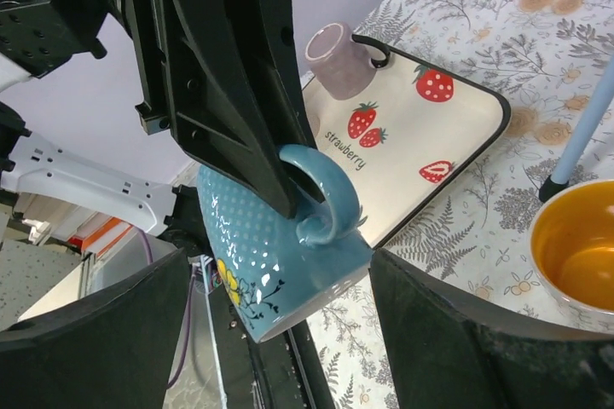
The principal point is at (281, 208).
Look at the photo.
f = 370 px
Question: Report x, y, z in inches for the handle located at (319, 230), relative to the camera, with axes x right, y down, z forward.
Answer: (0.7, 0.4, 6.7)

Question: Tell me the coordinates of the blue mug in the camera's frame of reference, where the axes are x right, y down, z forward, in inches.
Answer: (0.2, 1.0, 6.9)

